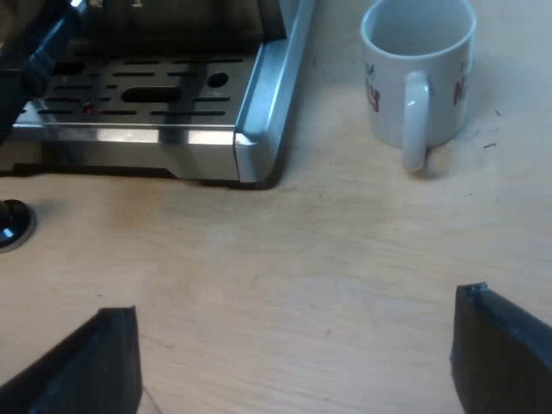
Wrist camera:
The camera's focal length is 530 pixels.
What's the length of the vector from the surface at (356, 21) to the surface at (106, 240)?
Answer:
Between the surface at (356, 21) and the surface at (106, 240), the distance is 33.1cm.
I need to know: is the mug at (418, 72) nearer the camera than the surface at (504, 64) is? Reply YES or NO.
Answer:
YES.
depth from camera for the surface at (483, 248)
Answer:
The estimated depth of the surface at (483, 248) from the camera is 37.7cm.
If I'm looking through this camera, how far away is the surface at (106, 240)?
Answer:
Judging by eye, the surface at (106, 240) is 44.4cm from the camera.
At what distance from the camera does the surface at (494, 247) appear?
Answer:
The distance from the camera to the surface at (494, 247) is 37.6cm.
